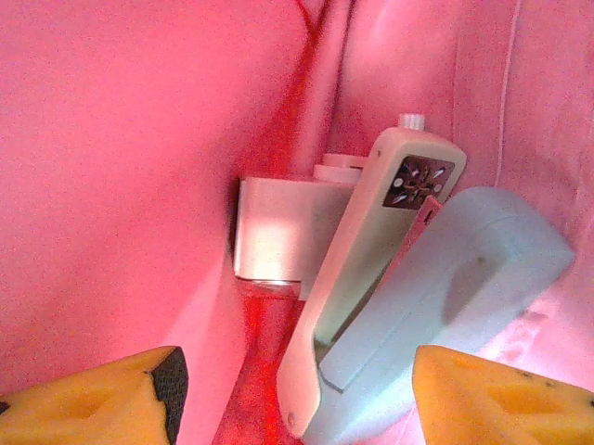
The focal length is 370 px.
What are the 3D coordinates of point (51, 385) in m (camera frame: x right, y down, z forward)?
(-0.048, 0.031, 0.071)

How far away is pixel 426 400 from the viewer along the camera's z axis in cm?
8.5

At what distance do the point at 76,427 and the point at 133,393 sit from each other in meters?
0.01

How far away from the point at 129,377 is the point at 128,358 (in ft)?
0.04

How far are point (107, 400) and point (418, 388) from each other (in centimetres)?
7.0

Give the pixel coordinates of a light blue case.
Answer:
(455, 297)

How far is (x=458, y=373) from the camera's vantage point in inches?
2.92

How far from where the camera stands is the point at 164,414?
3.21 inches

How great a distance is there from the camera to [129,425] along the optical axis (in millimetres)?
66

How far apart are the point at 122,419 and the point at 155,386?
13 millimetres

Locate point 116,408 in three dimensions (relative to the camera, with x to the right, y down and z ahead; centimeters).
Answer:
(-3.2, 3.2, 6.3)

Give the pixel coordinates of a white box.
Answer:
(278, 232)

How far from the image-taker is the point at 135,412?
6.8 centimetres

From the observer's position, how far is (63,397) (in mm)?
69

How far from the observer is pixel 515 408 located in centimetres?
7.1

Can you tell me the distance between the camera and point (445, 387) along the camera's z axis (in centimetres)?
7.5
